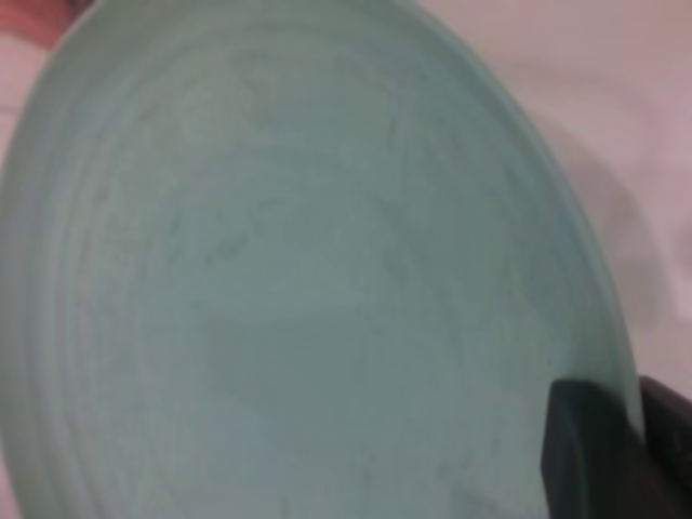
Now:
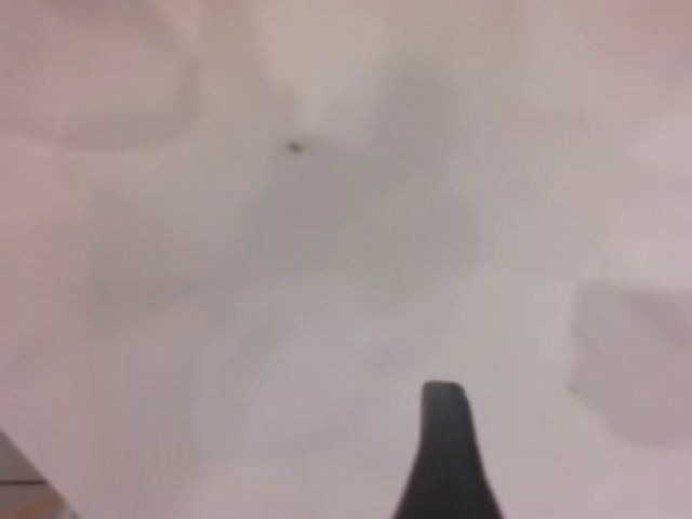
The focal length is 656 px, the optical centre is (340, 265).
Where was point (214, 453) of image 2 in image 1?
out of view
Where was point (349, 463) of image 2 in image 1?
out of view
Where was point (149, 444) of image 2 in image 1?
out of view
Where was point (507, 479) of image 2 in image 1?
out of view
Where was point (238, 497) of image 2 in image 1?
out of view
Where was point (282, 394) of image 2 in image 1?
out of view
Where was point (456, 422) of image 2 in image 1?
on the gripper
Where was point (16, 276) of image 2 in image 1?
out of view
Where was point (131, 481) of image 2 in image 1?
out of view
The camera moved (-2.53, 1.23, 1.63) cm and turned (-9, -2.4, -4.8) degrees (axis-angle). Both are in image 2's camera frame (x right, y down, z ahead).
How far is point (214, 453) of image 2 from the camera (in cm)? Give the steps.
Match in image 1: out of view, so can't triangulate
Depth: about 31.8 cm
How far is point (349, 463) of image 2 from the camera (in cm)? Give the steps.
Match in image 1: out of view, so can't triangulate
Depth: about 28.5 cm
